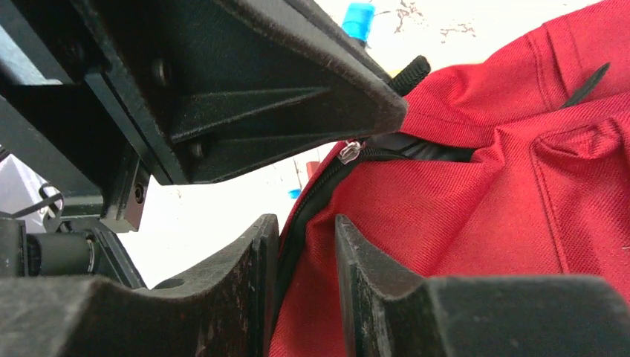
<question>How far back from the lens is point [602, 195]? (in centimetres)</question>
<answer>It's about 15.6 centimetres away.</answer>
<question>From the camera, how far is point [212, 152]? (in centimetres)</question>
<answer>Around 11.0 centimetres.</answer>
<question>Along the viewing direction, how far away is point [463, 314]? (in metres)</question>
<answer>About 0.031 metres from the camera.</answer>
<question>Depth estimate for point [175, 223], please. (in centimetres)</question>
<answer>I'd say 35.0 centimetres.</answer>
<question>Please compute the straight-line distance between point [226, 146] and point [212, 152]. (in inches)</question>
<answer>0.2 inches</answer>
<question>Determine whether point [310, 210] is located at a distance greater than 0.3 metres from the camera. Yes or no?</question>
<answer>No</answer>
